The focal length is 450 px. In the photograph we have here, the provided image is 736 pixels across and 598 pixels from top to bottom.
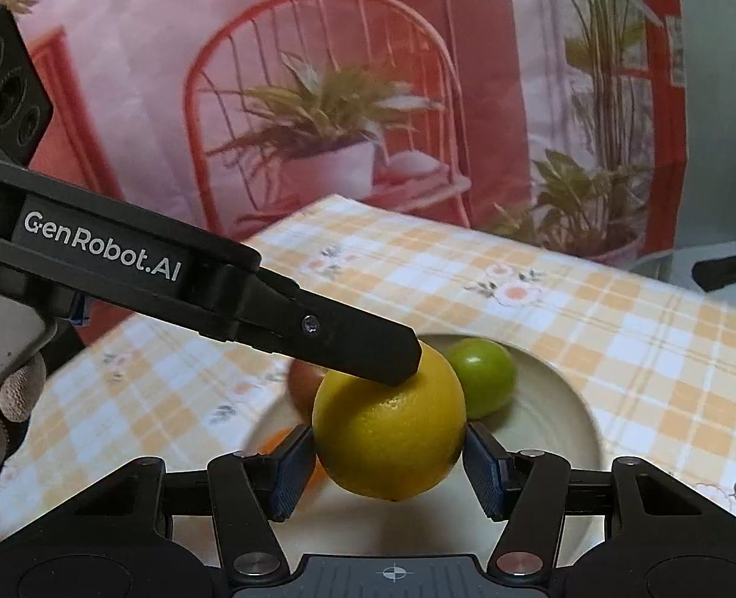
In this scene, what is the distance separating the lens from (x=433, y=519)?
204mm

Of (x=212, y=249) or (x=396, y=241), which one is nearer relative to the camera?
(x=212, y=249)

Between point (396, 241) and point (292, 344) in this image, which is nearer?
point (292, 344)

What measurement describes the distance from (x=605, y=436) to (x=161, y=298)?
0.239 meters

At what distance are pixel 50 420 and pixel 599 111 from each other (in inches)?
35.59

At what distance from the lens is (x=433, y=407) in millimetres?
123

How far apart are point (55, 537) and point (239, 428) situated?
251 mm

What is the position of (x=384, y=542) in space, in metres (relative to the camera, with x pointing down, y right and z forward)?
(0.121, 0.007, 0.200)

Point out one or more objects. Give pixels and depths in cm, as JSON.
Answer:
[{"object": "red apple", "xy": [302, 383], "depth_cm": 24.3}, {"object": "beige plate", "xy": [578, 419], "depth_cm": 21.1}, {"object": "green fruit", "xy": [485, 377], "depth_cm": 23.1}, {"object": "printed red backdrop", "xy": [320, 89], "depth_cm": 59.0}]

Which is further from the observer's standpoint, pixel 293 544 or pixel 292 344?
pixel 293 544

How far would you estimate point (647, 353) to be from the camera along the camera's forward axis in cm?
26.4

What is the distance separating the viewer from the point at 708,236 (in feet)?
3.681

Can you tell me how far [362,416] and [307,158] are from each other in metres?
0.580

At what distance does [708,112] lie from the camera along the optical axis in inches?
36.63

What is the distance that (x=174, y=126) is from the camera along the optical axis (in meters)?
0.574

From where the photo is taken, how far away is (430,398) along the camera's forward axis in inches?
4.86

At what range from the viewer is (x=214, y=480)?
8.2 centimetres

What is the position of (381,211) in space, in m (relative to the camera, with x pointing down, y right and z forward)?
(-0.111, 0.016, 0.564)
